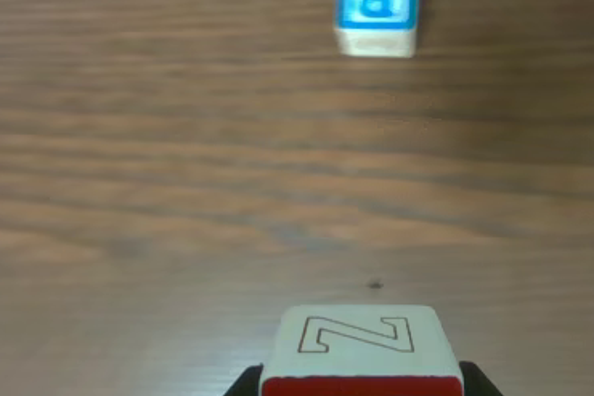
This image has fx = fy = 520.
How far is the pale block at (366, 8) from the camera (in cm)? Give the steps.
Real span ~ 3.3 cm
Opposite edges: (337, 8), (418, 8)
Span in the image = 418 - 337 = 81 px
Distance = focal length * real span / span in the image = 520 * 3.3 / 81 = 21.2 cm
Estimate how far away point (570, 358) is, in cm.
22.5
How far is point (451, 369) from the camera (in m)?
0.077
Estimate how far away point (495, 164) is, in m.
0.233
